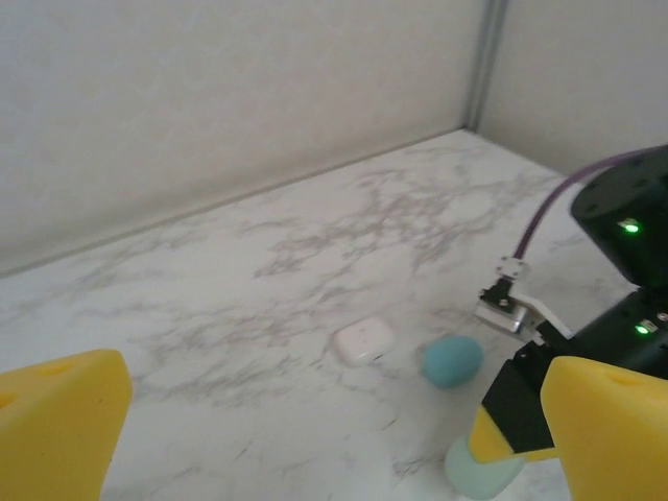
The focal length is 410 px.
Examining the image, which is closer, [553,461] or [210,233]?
[553,461]

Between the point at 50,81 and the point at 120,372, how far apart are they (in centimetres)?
48.8

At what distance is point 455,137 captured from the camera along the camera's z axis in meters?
0.817

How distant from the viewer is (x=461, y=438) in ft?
0.990

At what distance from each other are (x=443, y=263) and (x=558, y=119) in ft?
1.428

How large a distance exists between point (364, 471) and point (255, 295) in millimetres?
227

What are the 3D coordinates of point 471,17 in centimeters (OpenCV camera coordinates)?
(25.8, -43.0, 74.6)

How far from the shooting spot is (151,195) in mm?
592

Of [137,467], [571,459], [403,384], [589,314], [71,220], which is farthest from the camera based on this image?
[71,220]

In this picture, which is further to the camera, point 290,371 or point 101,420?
point 290,371

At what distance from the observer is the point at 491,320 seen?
0.319m

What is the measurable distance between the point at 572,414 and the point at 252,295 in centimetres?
41.9

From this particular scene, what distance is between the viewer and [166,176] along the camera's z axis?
0.587 meters

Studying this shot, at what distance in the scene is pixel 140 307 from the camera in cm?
46.1

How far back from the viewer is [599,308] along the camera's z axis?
463 mm

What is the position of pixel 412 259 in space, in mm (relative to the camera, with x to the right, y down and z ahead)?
(105, 13, 528)

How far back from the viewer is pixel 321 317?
0.451 metres

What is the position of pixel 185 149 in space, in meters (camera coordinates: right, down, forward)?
(-0.210, -0.143, 0.580)

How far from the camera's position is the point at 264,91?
0.598 metres

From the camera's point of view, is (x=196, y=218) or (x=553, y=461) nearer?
(x=553, y=461)

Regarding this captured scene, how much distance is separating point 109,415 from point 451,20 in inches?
32.24

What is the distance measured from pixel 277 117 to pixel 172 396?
0.434 meters

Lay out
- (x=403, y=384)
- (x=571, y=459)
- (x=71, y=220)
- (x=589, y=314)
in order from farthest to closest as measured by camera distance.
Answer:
(x=71, y=220)
(x=589, y=314)
(x=403, y=384)
(x=571, y=459)
